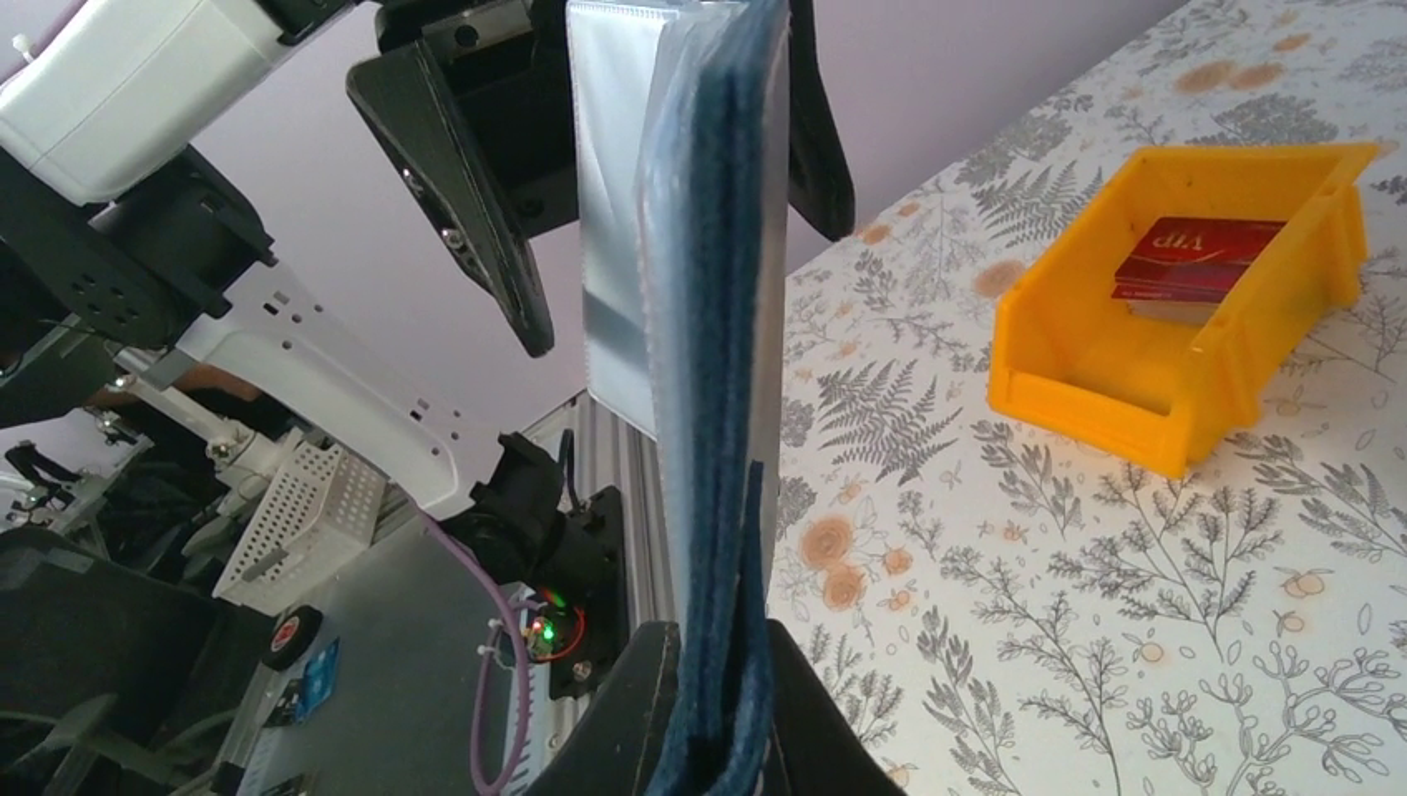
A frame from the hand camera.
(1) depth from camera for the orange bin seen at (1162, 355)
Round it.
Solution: It's roughly 0.42 m from the lens.
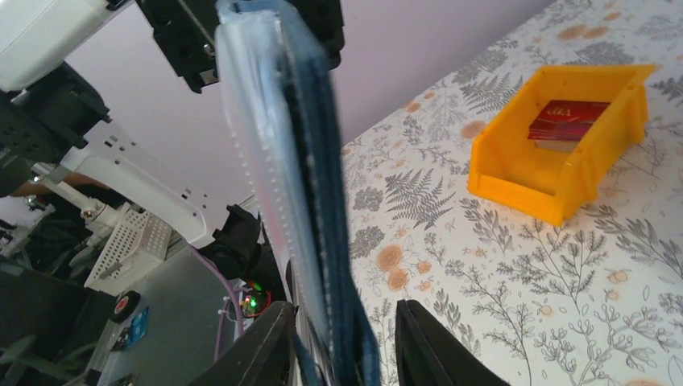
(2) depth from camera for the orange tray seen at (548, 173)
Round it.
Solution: It's roughly 0.42 m from the lens.
